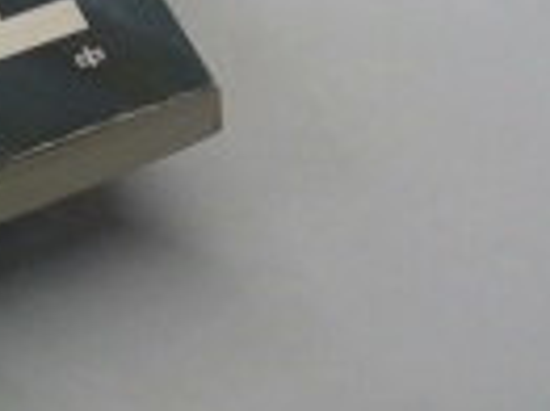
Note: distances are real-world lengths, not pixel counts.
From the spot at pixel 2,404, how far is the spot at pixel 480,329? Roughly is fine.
About 2 in.
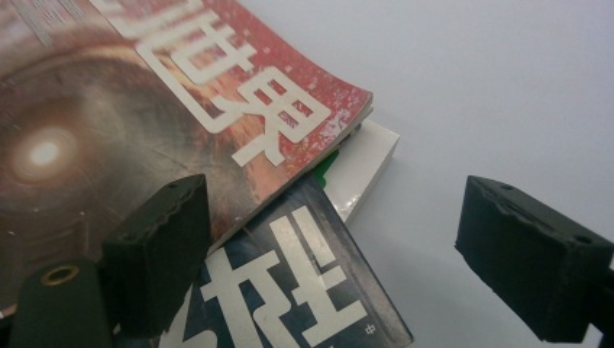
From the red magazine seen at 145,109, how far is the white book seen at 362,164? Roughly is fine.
About 3 in.
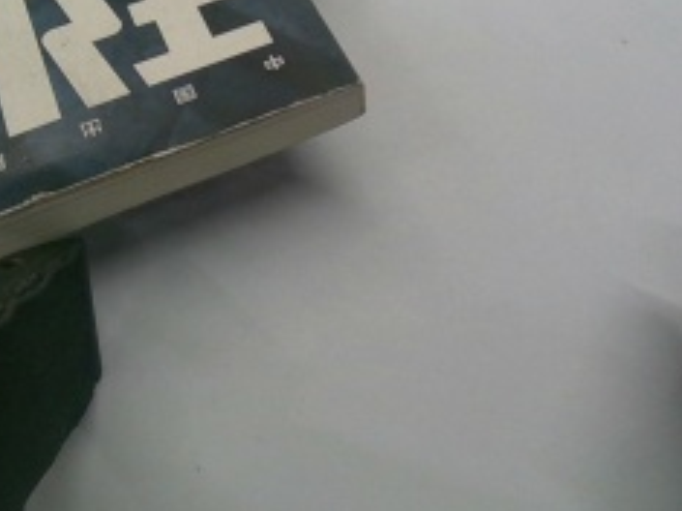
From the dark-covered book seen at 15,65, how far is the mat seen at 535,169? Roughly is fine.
About 3 in.
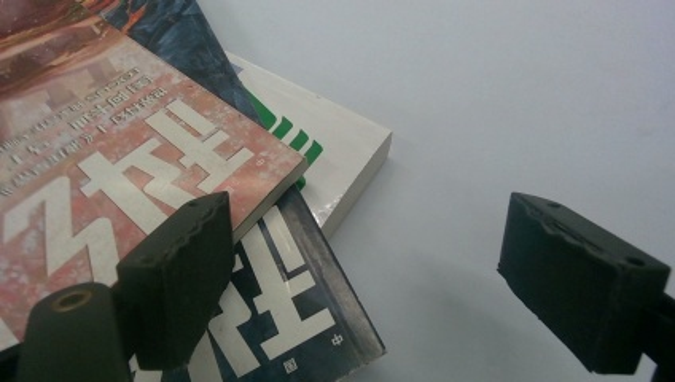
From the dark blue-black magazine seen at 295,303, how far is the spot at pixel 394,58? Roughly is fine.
About 5 in.
